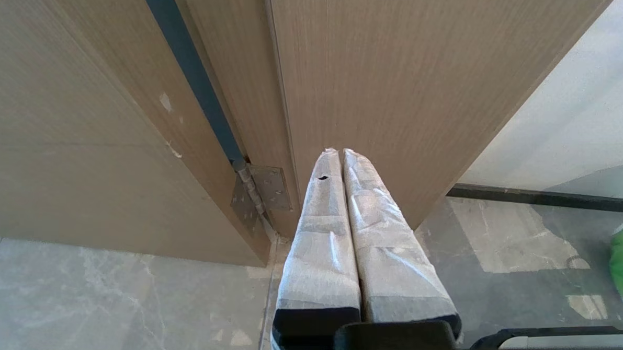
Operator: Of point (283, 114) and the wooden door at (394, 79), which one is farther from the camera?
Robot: point (283, 114)
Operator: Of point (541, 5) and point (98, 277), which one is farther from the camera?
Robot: point (98, 277)
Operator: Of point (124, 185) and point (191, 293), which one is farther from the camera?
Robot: point (191, 293)
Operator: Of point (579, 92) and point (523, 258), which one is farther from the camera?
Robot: point (523, 258)
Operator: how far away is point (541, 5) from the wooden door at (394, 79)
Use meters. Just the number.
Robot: 0.093
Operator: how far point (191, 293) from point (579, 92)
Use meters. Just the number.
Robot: 0.714
